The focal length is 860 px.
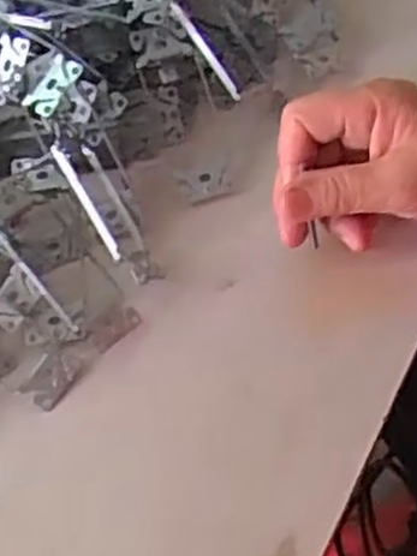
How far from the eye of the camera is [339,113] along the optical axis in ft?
1.43

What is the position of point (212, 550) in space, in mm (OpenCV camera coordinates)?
(2, 134, 416)

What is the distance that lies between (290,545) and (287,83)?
273 millimetres

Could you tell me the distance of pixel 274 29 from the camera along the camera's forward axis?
528 millimetres

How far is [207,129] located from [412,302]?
0.529ft

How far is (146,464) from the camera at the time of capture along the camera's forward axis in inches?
17.29

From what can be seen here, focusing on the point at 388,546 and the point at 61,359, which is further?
the point at 388,546

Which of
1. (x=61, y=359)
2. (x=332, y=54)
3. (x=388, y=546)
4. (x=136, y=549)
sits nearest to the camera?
(x=136, y=549)

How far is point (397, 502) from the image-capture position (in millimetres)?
580

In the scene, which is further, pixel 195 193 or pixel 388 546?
pixel 388 546

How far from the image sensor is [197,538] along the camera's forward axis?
41.9 cm

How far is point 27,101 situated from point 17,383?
152 millimetres

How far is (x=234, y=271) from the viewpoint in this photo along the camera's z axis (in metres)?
0.48

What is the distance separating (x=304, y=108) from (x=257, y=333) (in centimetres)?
12.1

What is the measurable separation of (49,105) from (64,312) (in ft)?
0.36

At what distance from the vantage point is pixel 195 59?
0.52m

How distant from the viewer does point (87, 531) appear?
1.391ft

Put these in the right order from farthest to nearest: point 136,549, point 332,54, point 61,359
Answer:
point 332,54
point 61,359
point 136,549

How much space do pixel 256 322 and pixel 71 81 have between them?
0.16 m

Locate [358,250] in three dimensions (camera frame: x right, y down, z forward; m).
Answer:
(0.082, -0.015, 0.465)

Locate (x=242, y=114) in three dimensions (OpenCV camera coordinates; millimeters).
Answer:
(20, -97, 513)

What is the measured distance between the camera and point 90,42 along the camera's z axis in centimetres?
50.9

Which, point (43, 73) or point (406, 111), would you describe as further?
point (43, 73)
